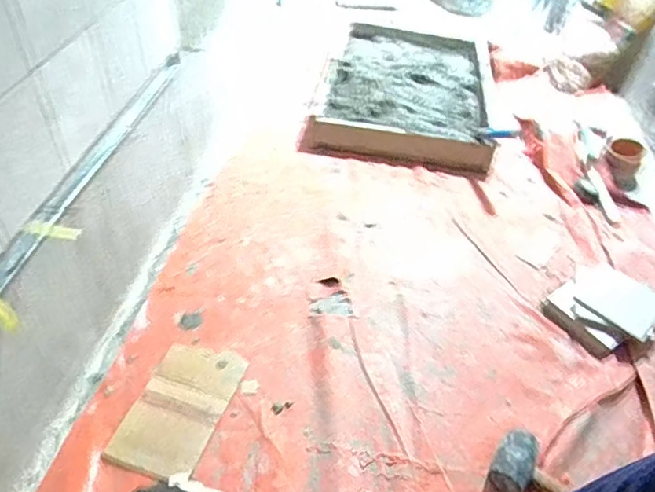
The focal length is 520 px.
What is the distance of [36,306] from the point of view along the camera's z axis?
2.405ft

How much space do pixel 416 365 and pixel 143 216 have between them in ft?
2.049

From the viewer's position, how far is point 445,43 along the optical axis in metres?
1.959

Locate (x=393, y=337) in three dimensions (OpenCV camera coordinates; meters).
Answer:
(0.133, 0.184, 1.046)

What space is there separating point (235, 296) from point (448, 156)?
75.6cm

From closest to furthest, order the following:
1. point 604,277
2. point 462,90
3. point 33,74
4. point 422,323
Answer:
point 33,74 < point 422,323 < point 604,277 < point 462,90

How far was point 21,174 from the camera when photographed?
2.097ft

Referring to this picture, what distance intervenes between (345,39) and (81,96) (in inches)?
55.58

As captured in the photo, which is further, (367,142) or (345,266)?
(367,142)

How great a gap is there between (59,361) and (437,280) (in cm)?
75.6

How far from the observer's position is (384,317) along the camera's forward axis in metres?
1.076

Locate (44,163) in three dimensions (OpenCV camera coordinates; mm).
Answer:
(-372, -109, 685)

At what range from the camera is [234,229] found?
4.054 feet

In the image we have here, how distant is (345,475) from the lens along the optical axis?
2.722 feet

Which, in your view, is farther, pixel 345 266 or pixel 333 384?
pixel 345 266

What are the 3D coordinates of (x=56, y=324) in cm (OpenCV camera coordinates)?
(-41.4, 12.1, 79.8)

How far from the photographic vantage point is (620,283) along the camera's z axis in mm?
1165

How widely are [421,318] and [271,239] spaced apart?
1.282 feet

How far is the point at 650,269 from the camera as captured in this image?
1.265 meters

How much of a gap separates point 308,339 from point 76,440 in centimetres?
42.4

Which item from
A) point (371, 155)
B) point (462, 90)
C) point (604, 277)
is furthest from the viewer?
point (462, 90)

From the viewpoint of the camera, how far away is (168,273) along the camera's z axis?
1119 millimetres

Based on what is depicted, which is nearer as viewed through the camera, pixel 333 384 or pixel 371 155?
pixel 333 384
